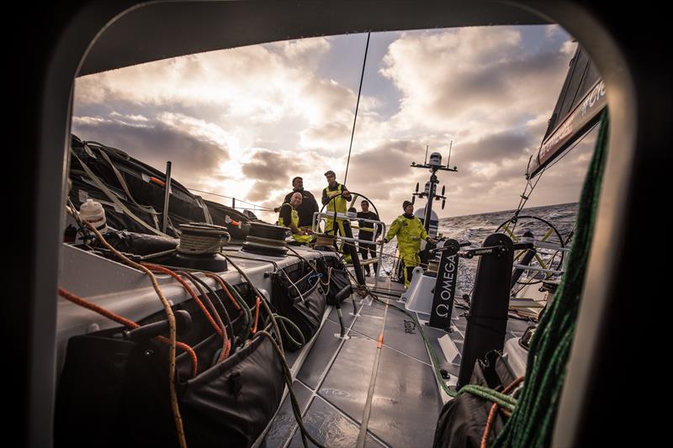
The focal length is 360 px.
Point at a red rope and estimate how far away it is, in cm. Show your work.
Position in the image: (124, 323)
Edge pixels: (58, 289), (198, 360)
Size in pixels = √((198 - 58)² + (360 - 289)²) = 157 px
True size ≈ 51.1 cm
Depth = focal length × true size / size in pixels = 360 × 51.1 / 157 = 117.2 cm
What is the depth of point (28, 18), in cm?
80.3
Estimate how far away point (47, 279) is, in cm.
86.9
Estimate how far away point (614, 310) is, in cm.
73.6
